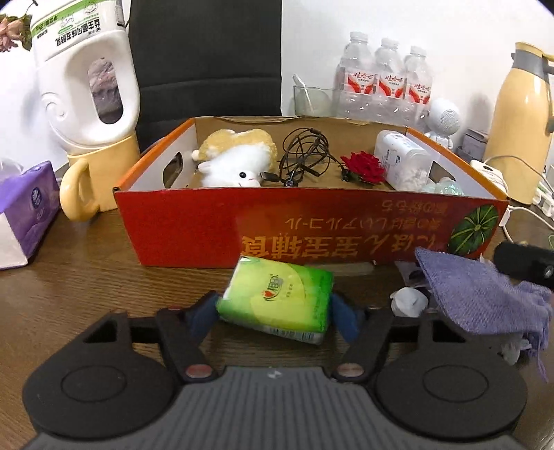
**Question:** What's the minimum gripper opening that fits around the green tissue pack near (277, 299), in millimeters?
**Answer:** 59 mm

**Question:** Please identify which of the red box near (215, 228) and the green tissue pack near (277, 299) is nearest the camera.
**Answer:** The green tissue pack

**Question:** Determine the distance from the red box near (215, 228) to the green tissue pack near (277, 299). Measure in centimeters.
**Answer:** 6.2 cm

